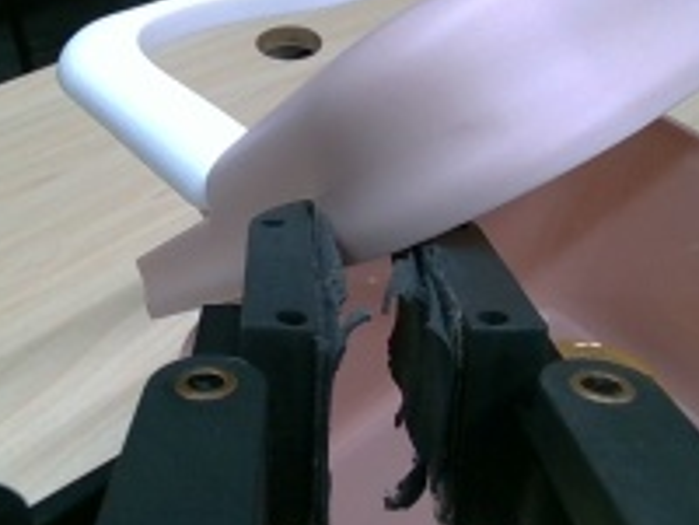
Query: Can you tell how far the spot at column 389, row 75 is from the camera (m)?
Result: 0.097 meters
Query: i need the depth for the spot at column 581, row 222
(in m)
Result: 0.347 meters
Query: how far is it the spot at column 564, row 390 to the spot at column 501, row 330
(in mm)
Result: 9 millimeters
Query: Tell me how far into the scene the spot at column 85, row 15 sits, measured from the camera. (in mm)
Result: 1776 millimeters
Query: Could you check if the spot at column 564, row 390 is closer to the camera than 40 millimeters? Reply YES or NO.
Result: NO
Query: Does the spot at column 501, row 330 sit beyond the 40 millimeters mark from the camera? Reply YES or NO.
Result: YES
